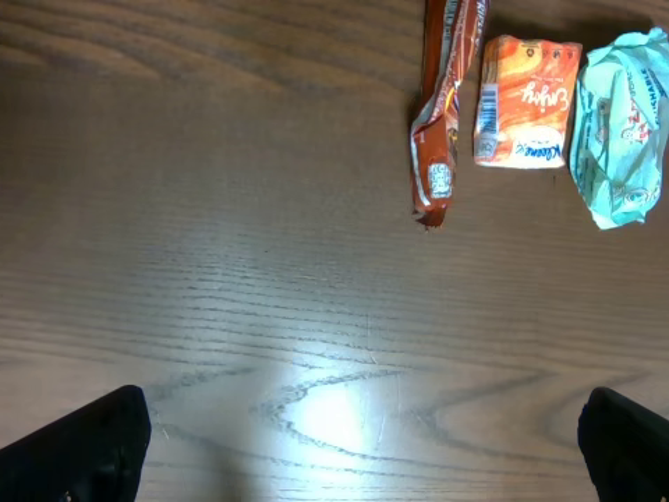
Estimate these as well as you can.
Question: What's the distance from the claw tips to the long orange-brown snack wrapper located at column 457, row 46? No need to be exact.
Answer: 8 inches

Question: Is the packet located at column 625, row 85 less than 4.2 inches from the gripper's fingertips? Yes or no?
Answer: no

